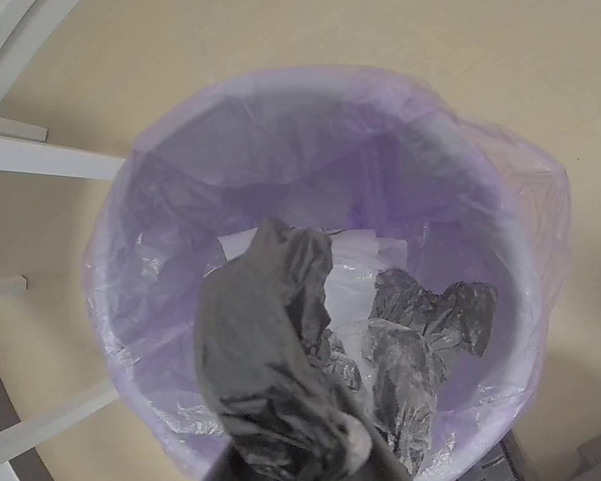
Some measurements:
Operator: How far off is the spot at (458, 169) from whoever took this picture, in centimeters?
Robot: Approximately 11.6 cm
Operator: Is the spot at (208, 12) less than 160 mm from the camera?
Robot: No
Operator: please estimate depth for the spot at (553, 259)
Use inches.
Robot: Approximately 12.1 in
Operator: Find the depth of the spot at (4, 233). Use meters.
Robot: Approximately 0.596 m
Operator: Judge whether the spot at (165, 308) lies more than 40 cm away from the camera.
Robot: No
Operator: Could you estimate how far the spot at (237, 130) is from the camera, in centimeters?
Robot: Approximately 15.4 cm
